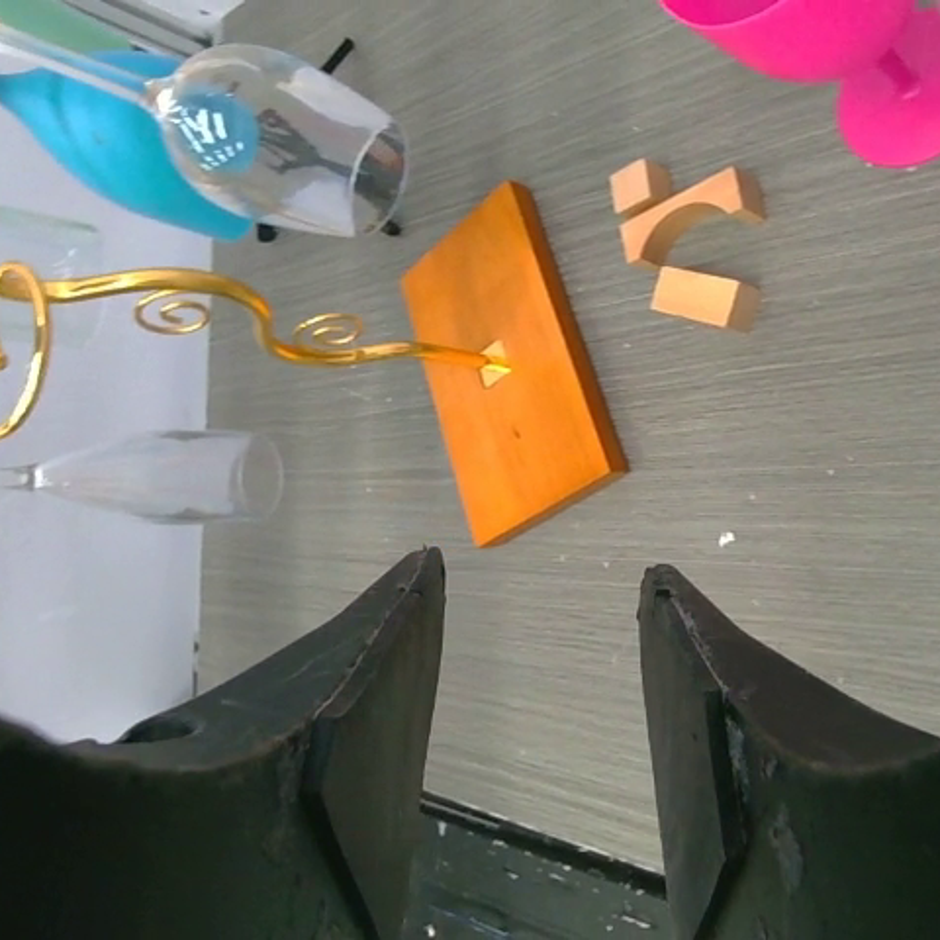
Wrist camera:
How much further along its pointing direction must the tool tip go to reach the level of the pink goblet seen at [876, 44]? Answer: 0.242 metres along the approach axis.
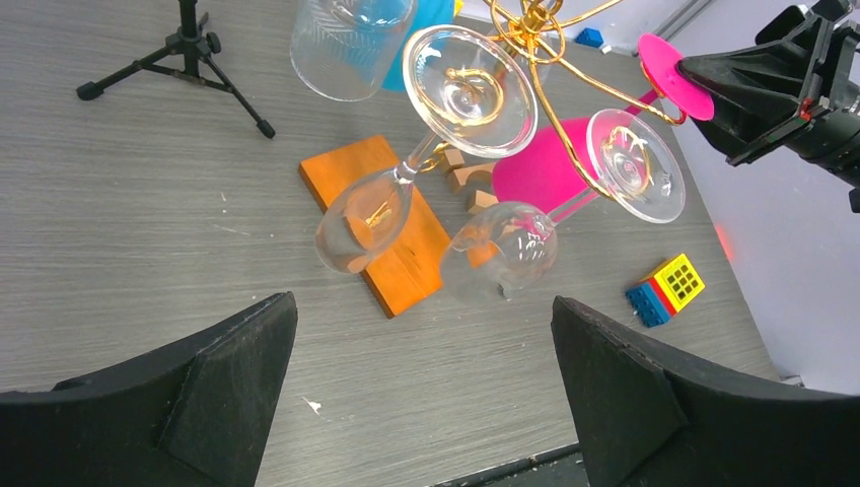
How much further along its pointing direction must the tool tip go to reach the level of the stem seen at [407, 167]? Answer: 0.120 metres along the approach axis.
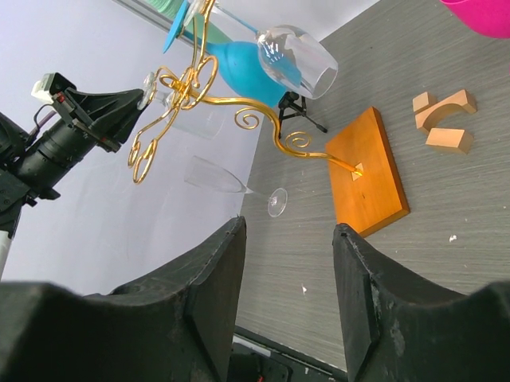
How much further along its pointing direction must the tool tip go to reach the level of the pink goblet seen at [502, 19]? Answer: 0.251 metres along the approach axis.
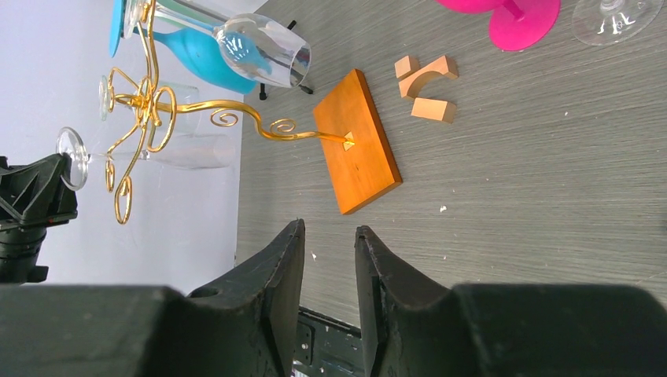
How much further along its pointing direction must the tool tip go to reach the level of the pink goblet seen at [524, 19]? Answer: 0.307 metres along the approach axis.
